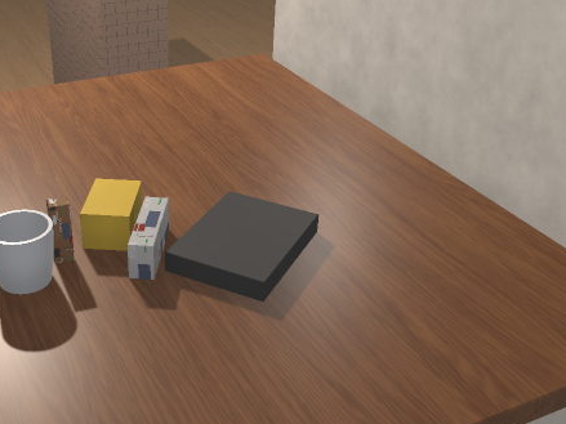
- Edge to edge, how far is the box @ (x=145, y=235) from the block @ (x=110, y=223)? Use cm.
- 0.9 cm
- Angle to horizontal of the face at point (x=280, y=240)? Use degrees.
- 0 deg
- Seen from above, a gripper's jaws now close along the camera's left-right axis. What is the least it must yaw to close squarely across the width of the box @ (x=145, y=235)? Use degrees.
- 0 deg
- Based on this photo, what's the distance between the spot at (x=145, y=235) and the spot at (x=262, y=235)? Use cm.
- 13.8 cm
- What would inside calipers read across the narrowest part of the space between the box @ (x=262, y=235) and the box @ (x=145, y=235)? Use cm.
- 0.9 cm
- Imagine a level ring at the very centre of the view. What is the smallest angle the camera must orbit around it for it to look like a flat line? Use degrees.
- 30 deg
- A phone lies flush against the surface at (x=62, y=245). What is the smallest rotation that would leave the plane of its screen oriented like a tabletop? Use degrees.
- 90 deg
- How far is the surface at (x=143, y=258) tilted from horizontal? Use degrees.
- 90 deg
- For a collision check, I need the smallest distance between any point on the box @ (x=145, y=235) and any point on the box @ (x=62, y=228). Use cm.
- 6.9 cm
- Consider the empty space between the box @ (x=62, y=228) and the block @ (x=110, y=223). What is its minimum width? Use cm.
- 1.4 cm
